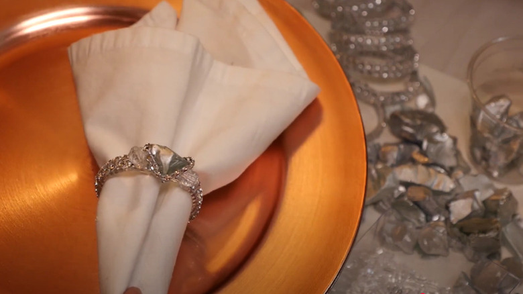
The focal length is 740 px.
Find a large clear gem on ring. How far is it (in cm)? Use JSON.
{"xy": [167, 160], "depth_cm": 33.1}
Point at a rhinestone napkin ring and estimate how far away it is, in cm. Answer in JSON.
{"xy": [157, 169], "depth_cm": 33.4}
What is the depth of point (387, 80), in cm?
49.7
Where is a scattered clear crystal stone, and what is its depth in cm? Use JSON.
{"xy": [424, 177], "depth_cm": 44.3}
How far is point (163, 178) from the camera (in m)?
0.336
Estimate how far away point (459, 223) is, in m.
0.429
